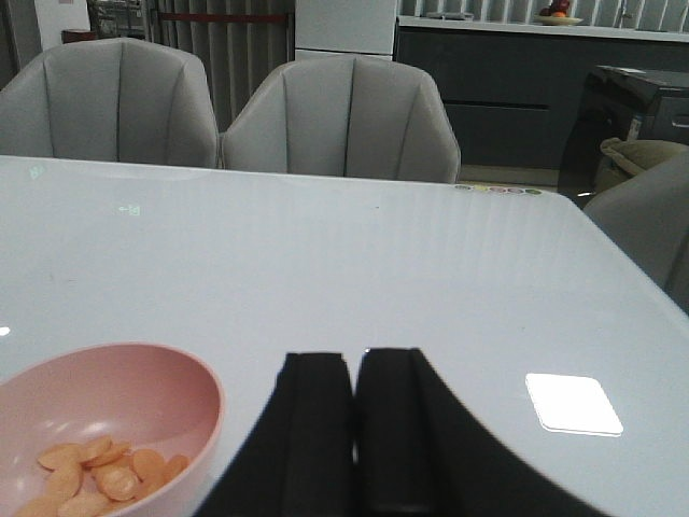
Input: How far into the scene is point x=498, y=481, counting from the camera? Tell me briefly.
Output: It's 7.1 cm away.
Input: How far into the scene is point x=244, y=355, counting from the camera? Tell me briefly.
Output: It's 42.7 cm away.
Input: How far into the scene is point x=575, y=369, counting from the camera? Tell me briefly.
Output: It's 43.7 cm away.
Input: How far into the scene is point x=587, y=107, counting from the camera? Tell me briefly.
Output: It's 202.4 cm away.
Input: How far into the scene is point x=332, y=213, counting from the camera? Tell me briefly.
Output: It's 72.5 cm away.
Input: How far into the scene is point x=603, y=292, counting from the camera? Tell me briefly.
Output: It's 56.3 cm away.
